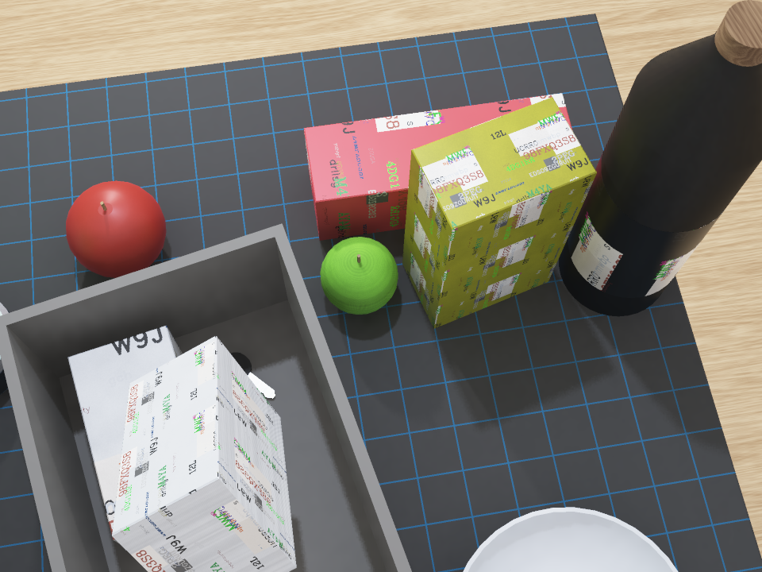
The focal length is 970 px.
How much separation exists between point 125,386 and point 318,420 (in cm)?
15.0

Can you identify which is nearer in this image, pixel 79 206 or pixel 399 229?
pixel 79 206

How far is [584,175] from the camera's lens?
2.003ft

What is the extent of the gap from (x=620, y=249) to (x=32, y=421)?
405 mm

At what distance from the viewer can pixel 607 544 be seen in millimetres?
682

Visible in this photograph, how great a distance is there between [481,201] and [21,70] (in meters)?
1.195

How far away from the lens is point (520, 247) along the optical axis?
0.677 m

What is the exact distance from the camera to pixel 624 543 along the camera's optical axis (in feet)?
2.221

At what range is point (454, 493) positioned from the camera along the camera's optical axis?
0.715 meters

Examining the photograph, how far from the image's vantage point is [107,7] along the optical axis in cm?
161.4

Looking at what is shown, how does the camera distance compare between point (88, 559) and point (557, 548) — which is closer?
point (88, 559)

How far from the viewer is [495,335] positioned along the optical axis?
2.499 ft

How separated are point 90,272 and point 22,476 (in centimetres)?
16.7

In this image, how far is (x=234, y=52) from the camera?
1.583m

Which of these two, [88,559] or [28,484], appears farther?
[28,484]

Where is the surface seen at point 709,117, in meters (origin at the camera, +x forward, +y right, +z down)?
(0.533, 0.180, -0.093)

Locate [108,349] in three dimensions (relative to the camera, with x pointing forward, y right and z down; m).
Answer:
(0.668, -0.188, 0.043)
